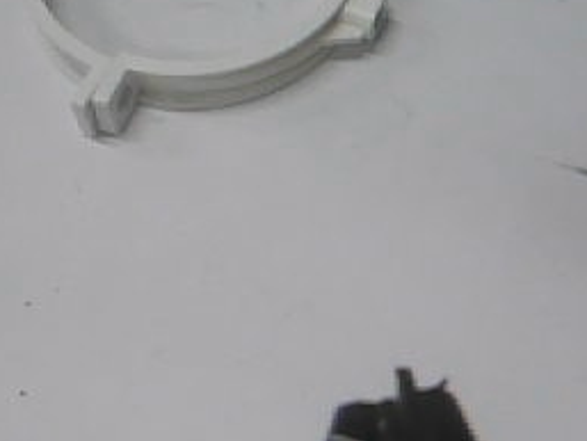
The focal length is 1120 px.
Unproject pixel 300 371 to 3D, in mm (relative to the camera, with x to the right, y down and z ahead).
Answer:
(2, 46, 347)

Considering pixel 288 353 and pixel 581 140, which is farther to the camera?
pixel 581 140

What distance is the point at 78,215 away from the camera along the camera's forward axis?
37.5 centimetres

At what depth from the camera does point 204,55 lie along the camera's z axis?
0.404 meters

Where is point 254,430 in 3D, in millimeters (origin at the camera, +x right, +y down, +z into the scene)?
(-11, 62, 338)

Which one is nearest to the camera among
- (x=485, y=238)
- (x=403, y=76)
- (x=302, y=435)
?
(x=302, y=435)

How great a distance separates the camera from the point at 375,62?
0.400m

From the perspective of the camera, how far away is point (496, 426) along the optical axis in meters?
0.336

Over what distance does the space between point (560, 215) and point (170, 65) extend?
0.458 ft

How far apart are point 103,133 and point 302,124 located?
0.068 meters

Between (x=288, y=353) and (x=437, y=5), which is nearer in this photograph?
(x=288, y=353)

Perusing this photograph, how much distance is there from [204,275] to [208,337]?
0.070ft

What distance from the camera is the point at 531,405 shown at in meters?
0.338

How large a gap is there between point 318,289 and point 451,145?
0.231ft

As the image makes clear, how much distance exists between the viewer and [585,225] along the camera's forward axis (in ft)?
1.200

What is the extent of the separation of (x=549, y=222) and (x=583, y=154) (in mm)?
30

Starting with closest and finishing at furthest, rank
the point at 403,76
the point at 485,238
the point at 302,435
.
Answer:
1. the point at 302,435
2. the point at 485,238
3. the point at 403,76

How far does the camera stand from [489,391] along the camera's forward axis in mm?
341

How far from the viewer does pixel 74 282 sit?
364 mm

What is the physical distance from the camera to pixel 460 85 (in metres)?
0.393

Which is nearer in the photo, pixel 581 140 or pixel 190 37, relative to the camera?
pixel 581 140

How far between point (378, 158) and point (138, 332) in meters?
0.098

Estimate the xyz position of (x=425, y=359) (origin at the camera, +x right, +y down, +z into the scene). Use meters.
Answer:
(0.041, 0.043, 0.346)
